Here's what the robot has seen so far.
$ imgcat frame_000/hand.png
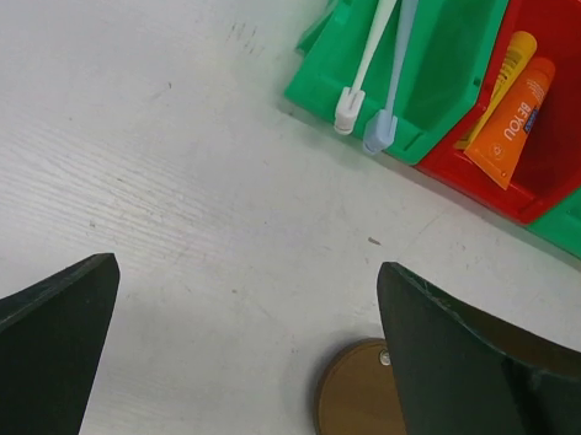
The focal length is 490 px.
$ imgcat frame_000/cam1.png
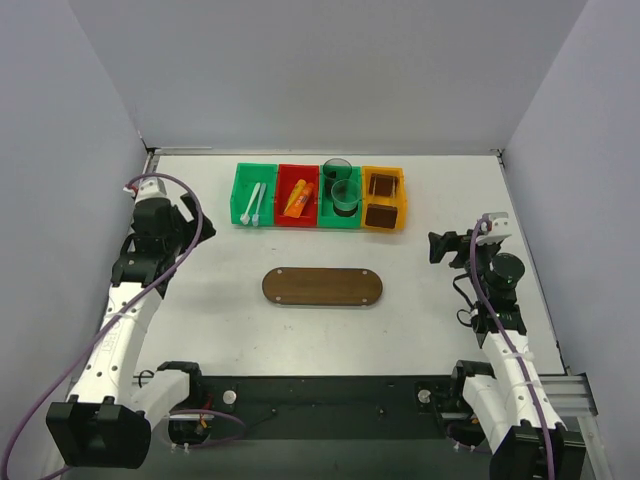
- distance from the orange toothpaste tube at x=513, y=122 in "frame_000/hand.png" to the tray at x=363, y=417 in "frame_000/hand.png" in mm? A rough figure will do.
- 264 millimeters.
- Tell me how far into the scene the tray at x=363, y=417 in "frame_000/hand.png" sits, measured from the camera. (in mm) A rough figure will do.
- 357 millimeters.
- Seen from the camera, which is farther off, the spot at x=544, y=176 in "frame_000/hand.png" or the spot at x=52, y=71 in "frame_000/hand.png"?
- The spot at x=544, y=176 in "frame_000/hand.png".
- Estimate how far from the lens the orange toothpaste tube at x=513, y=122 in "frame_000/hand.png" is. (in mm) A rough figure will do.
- 405 millimeters.
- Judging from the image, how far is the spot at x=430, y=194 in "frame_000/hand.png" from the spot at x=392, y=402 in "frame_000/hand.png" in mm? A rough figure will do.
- 174 millimeters.
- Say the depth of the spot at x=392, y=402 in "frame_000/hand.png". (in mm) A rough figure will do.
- 367 millimeters.
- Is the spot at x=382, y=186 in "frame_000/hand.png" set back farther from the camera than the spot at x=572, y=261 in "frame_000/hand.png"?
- No.
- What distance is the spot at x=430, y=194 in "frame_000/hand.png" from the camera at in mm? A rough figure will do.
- 425 millimeters.
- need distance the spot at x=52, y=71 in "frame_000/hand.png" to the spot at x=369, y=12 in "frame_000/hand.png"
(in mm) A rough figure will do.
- 253 millimeters.
